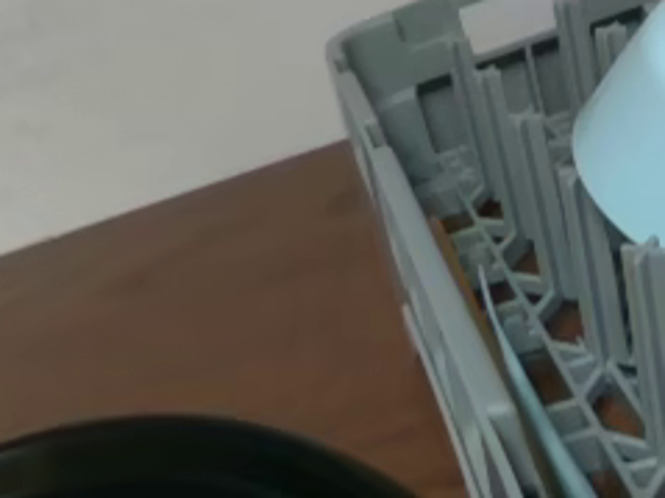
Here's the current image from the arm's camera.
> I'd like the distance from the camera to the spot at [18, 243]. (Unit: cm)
Around 63 centimeters.
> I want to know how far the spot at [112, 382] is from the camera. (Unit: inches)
Around 18 inches.
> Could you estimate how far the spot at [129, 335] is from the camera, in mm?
Around 486 millimeters.
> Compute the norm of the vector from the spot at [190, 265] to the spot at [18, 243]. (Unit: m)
Around 0.17 meters.
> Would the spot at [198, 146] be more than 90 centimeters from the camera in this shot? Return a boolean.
False
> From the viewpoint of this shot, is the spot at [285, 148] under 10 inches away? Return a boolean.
False
